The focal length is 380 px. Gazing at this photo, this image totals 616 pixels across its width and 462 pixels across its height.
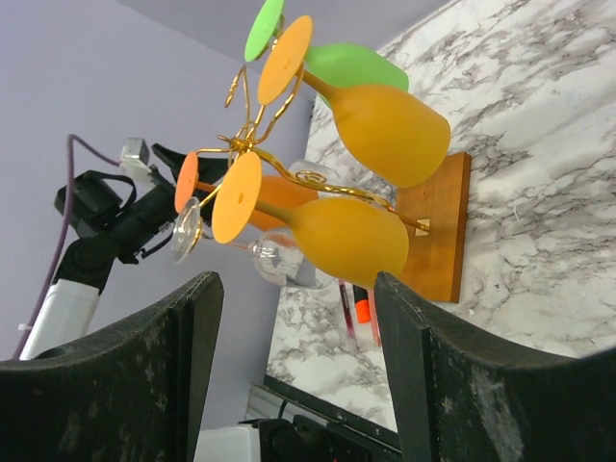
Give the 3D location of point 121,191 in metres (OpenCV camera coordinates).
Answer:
(-0.307, -0.069, 0.608)

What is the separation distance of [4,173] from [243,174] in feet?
1.91

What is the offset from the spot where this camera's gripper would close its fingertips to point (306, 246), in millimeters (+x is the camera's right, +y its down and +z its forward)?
(2, -8, 182)

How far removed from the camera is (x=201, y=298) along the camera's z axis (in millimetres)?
123

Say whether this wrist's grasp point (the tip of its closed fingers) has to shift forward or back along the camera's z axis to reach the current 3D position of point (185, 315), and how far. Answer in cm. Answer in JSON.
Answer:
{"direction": "back", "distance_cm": 4.2}

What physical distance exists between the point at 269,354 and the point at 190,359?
76.9cm

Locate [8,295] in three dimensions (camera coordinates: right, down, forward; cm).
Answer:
(-50.7, 10.4, 62.4)

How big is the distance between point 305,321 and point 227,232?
1.667ft

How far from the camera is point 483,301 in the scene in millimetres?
470

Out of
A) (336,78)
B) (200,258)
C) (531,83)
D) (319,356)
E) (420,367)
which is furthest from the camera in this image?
(200,258)

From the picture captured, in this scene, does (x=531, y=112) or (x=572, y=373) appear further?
(x=531, y=112)

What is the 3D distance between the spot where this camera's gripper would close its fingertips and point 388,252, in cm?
21.0

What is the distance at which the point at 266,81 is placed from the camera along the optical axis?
1.043 feet

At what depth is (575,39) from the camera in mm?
462

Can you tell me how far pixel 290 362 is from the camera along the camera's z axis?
77.2cm

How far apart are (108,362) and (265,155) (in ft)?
1.14

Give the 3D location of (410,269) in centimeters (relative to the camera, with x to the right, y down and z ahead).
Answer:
(14.6, 5.3, 55.2)

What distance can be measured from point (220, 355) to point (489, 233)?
2.012 ft

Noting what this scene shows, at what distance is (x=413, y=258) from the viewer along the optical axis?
0.55 metres

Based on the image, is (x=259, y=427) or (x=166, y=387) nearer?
(x=166, y=387)

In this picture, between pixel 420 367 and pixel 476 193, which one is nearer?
pixel 420 367

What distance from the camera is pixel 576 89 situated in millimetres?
445

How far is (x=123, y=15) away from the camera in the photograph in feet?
2.56

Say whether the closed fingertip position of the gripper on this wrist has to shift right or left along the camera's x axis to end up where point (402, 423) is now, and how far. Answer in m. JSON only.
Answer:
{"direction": "right", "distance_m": 0.032}

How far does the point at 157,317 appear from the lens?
97 mm

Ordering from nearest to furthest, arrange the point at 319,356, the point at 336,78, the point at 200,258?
1. the point at 336,78
2. the point at 319,356
3. the point at 200,258

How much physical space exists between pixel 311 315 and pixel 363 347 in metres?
0.16
